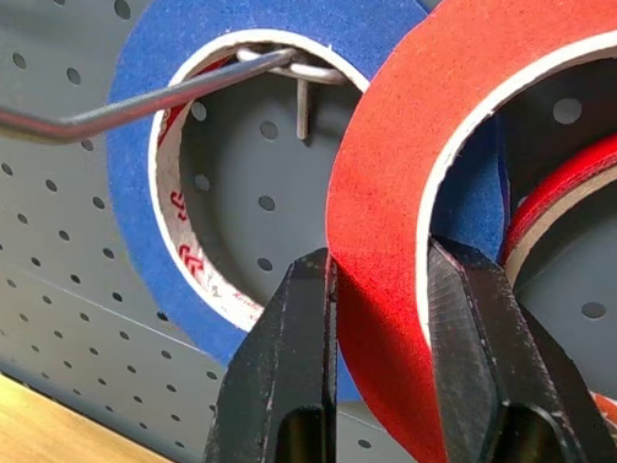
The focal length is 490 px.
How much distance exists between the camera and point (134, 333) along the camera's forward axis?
0.724ft

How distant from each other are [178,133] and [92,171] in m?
0.06

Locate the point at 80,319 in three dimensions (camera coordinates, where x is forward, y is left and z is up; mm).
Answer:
(236, 108, -42)

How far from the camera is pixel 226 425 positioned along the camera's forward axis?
6.1 centimetres

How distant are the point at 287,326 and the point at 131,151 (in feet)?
0.27

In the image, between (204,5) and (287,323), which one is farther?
(204,5)

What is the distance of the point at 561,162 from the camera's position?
0.341 ft

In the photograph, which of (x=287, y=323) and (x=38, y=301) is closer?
(x=287, y=323)

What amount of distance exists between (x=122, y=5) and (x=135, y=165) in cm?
4.5

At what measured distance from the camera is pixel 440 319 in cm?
8.1

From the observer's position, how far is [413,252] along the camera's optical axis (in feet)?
0.29

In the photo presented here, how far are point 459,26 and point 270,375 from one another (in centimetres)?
6.4

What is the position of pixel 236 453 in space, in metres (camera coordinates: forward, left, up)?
(0.058, 0.008, -0.026)

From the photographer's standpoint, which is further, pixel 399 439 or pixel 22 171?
pixel 22 171

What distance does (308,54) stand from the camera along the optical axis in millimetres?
108

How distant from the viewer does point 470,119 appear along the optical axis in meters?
0.08

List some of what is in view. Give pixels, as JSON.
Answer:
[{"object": "red tape", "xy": [535, 85]}]

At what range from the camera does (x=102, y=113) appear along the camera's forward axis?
0.08m
